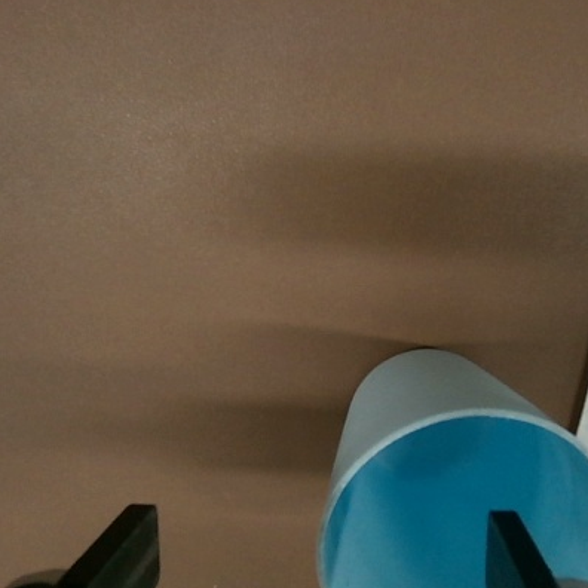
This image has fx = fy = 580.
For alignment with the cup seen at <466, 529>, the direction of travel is right.
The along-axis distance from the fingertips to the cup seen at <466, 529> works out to 33 millimetres.
